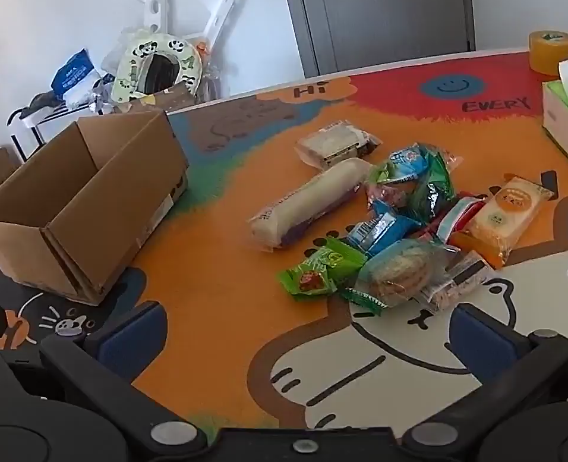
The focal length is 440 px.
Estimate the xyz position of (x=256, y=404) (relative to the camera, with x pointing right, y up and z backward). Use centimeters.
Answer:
(-1.9, -11.8, -28.6)

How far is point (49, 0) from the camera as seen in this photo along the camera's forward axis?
183.4 centimetres

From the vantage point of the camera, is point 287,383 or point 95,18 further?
point 95,18

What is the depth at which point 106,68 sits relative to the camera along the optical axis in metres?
1.73

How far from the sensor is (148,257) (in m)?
0.44

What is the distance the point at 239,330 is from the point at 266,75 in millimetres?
1952

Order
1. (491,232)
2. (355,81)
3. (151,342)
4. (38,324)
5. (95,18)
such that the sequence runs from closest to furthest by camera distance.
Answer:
(151,342), (491,232), (38,324), (355,81), (95,18)

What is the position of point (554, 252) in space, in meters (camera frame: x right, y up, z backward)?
(0.218, -0.021, -0.313)

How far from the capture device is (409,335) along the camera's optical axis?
299 mm

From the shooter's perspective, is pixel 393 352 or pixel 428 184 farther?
pixel 428 184

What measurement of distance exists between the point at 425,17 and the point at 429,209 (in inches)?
74.88

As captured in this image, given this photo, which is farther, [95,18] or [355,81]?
[95,18]

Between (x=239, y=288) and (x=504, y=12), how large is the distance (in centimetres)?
169.1

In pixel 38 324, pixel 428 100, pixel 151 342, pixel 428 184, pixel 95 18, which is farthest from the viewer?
pixel 95 18

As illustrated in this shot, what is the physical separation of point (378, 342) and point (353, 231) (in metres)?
0.10

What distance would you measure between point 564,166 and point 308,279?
0.954 ft

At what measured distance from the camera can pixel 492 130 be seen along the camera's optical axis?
469mm

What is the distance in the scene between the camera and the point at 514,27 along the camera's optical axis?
141.4 centimetres

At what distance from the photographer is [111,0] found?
1.85 meters

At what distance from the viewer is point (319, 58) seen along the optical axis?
204.4 centimetres

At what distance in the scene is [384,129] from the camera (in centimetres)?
52.5

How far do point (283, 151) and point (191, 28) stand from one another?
1.71 metres

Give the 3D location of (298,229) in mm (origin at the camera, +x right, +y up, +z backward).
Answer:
(13, 2, -395)
